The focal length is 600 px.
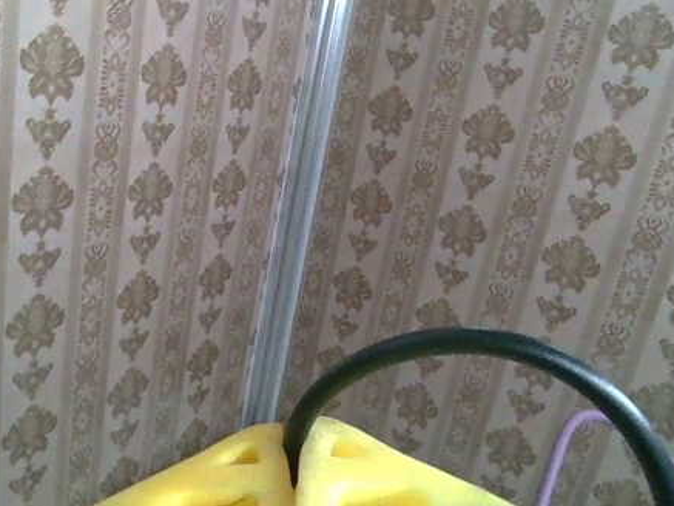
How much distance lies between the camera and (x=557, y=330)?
778 mm

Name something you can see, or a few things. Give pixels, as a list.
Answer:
- black cable [465, 344]

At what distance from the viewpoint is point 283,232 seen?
0.941 m

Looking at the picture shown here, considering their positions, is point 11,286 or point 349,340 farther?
point 349,340

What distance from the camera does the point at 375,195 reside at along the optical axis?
88.0cm

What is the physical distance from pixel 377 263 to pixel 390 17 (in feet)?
1.135

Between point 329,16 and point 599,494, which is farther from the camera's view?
point 329,16

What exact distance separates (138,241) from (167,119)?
14.8 centimetres

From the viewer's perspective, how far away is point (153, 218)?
70.9 centimetres

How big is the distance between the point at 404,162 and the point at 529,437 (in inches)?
15.80

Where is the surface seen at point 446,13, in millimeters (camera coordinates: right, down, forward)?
(142, -313, 788)

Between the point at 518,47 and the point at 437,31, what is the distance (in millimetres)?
110

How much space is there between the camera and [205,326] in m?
0.866

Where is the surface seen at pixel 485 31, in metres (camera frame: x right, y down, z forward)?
(0.186, -0.280, 0.767)

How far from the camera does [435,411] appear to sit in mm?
882

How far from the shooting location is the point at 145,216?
2.281 ft

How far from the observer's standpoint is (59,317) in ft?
2.076
